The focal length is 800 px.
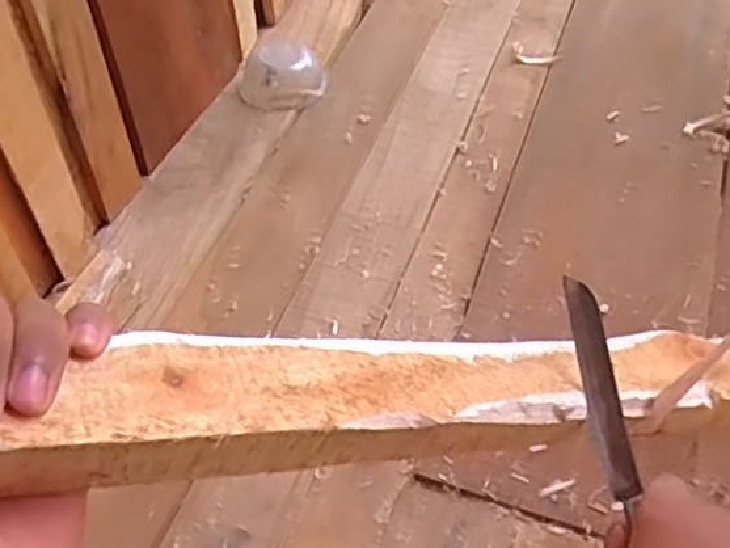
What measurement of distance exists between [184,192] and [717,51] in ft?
2.076

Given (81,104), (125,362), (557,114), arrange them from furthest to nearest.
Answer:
(557,114) > (81,104) > (125,362)

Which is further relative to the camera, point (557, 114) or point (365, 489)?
point (557, 114)

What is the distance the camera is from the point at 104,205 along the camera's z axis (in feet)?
2.544

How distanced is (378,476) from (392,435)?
0.292 meters

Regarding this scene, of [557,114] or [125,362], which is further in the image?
[557,114]

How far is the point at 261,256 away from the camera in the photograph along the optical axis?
2.463ft

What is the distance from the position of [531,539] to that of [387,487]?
11.0 cm

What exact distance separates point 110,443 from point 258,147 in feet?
2.033

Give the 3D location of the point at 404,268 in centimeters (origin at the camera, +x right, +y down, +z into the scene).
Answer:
(3.6, -0.5, 74.8)

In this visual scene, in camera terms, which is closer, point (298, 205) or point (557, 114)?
point (298, 205)

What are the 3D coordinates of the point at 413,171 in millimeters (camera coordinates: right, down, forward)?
(49, -105, 823)

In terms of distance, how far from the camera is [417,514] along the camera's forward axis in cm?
59.5

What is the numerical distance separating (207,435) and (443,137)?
2.039 ft

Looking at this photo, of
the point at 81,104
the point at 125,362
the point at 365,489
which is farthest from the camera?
the point at 81,104

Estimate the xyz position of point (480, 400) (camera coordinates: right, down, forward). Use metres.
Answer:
(0.051, 0.057, 0.363)

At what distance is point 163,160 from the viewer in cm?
84.2

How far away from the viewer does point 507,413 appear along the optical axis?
37.2 cm

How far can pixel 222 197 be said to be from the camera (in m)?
0.813

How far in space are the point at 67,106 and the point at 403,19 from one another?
0.482m

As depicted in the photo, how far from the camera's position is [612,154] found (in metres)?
0.837

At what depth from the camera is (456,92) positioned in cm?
90.9

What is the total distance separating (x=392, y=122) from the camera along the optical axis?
0.877 metres
